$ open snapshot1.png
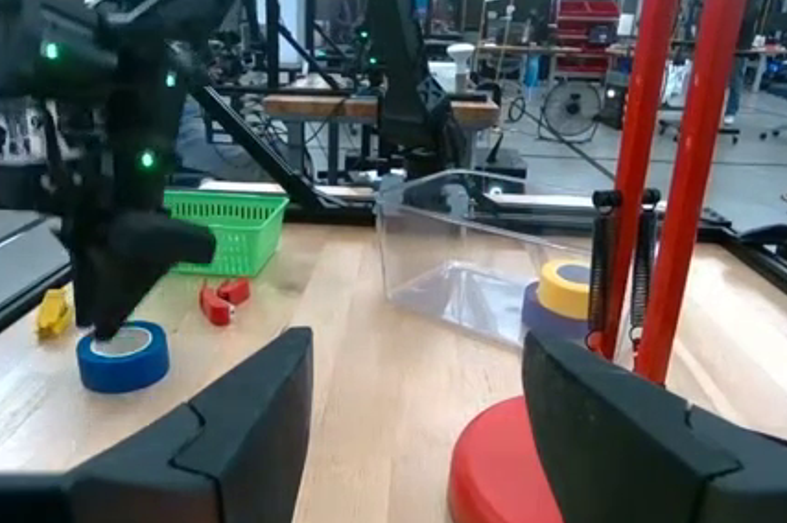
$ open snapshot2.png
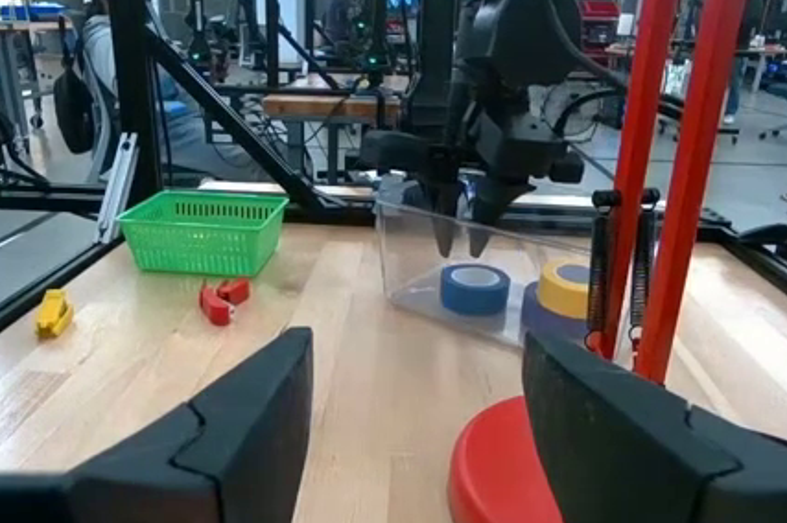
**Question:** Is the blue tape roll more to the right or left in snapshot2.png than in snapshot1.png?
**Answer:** right

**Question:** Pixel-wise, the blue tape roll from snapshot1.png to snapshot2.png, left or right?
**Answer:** right

